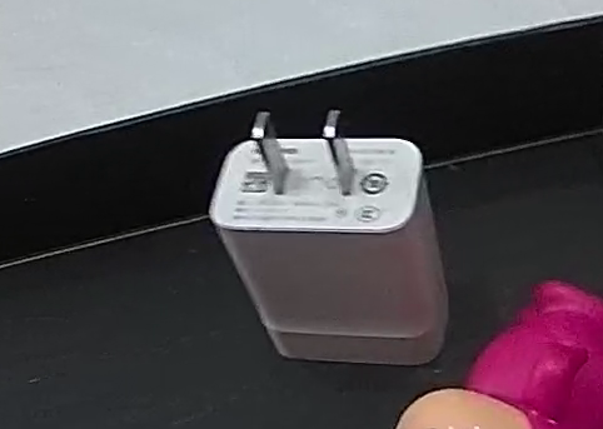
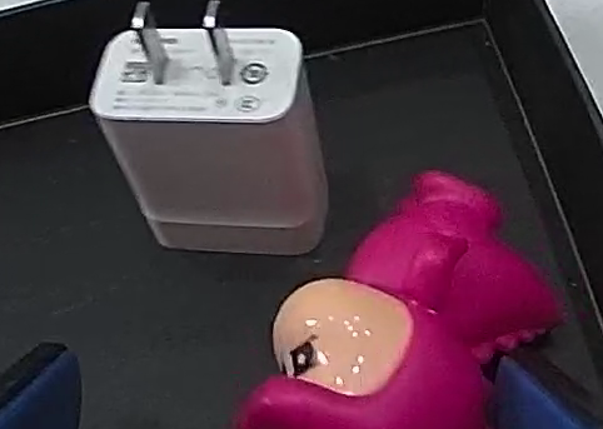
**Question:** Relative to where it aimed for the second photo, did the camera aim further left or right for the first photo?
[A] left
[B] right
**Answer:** A

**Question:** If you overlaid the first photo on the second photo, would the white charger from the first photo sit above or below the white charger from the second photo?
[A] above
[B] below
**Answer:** B

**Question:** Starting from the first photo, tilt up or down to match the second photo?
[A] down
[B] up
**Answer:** A

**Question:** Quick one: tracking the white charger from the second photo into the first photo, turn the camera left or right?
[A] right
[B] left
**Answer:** A

